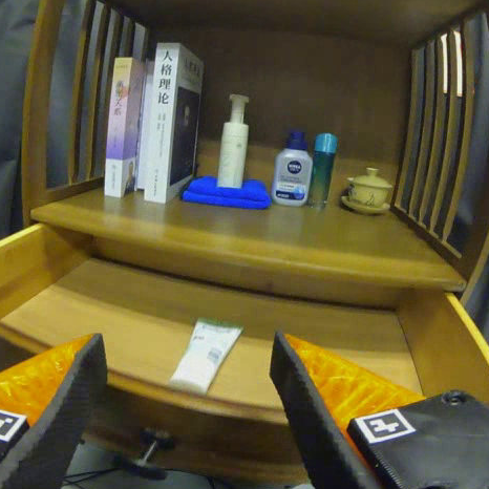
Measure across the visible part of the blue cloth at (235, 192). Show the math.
Real span ≈ 13.0 cm
Edge pixels: (185, 189), (269, 195)
Apparent span = sqrt((269 - 185)^2 + (195 - 189)^2) = 84 px
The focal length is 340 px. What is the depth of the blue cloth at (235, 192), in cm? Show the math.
Depth = focal length * real span / apparent span = 340 * 13.0 / 84 = 52.6 cm
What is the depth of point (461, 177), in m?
0.339
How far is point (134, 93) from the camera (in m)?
0.491
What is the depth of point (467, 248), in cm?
28.6
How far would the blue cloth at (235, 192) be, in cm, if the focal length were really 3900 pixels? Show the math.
Depth = focal length * real span / apparent span = 3900 * 13.0 / 84 = 603.6 cm
